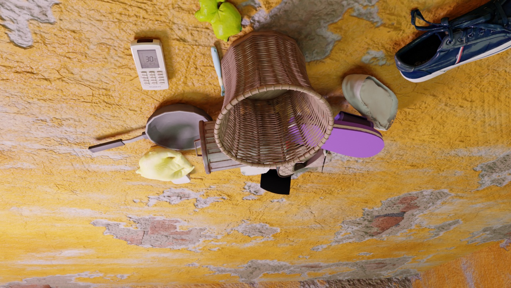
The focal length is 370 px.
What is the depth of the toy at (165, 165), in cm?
103.0
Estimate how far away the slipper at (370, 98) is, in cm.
93.0
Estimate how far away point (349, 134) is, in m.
0.860
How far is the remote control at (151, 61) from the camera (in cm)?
77.8
